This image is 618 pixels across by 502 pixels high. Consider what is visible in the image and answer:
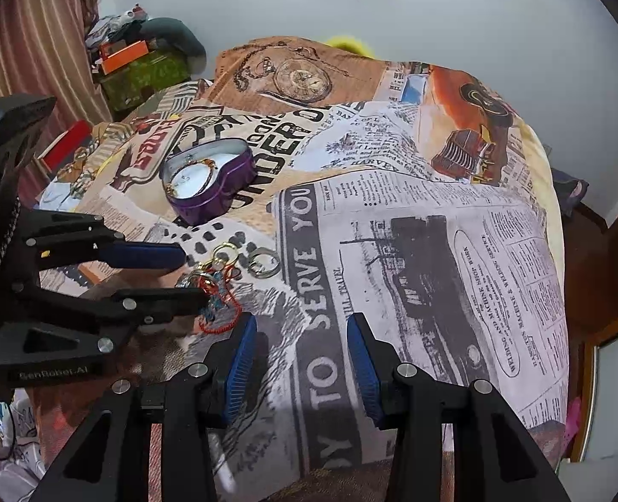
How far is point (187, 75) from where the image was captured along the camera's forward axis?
134.7 centimetres

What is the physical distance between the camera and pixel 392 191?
21.4 cm

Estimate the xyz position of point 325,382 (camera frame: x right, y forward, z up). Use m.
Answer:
(0.009, 0.121, -0.066)

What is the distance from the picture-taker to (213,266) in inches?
6.67

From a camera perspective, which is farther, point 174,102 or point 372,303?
point 174,102

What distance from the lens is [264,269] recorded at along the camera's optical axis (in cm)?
17.0

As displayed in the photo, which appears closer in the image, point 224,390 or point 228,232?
point 224,390

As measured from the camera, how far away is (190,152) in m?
0.265

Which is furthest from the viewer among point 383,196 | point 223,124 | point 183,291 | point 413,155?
point 223,124

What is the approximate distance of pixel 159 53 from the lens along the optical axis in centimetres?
104.1

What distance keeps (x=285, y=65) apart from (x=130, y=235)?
0.492 metres

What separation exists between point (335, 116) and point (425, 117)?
161 mm

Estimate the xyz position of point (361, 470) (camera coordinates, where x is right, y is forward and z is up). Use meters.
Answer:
(0.025, 0.086, -0.098)

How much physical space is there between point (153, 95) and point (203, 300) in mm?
1251

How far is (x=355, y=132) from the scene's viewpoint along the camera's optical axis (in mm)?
305

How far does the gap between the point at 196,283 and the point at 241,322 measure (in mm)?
67

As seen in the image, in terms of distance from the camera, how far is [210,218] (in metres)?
0.234

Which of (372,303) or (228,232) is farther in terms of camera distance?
(228,232)

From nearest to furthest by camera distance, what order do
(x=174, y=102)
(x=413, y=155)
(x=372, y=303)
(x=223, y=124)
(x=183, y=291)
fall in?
(x=183, y=291)
(x=372, y=303)
(x=413, y=155)
(x=223, y=124)
(x=174, y=102)

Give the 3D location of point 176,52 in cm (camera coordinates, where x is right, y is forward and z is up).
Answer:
(-81.4, 114.6, 126.4)

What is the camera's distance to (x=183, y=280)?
0.160 m

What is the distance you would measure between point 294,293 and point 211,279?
0.056m

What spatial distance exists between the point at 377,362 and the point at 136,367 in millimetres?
126
